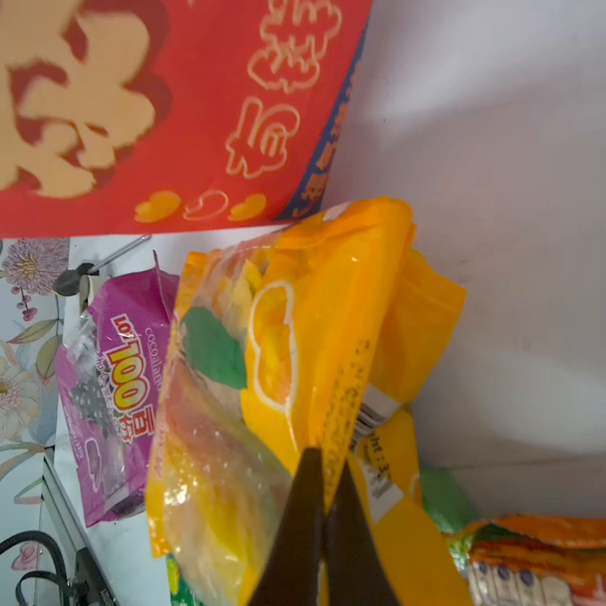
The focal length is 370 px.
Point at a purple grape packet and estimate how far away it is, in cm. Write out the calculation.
Pixel: (109, 362)
Endpoints: (85, 523), (123, 275)
Apparent size = √((123 − 85)² + (523 − 275)²) = 251 px
Actual size ≈ 18.2 cm
Distance = focal length × actual size / apparent size = 370 × 18.2 / 251 = 26.8 cm
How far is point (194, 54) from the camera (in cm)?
9.8
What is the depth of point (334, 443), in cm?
8.5
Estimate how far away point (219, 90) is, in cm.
10.8
